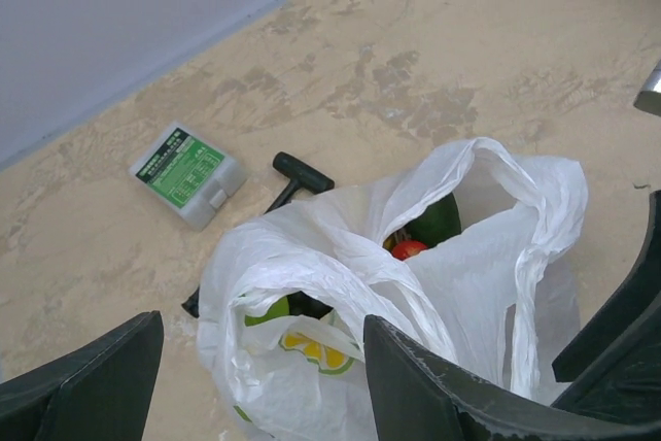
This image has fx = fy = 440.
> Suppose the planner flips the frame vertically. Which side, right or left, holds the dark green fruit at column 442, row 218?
right
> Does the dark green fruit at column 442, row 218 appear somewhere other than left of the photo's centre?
yes
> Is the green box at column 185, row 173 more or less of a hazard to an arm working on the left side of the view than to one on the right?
more
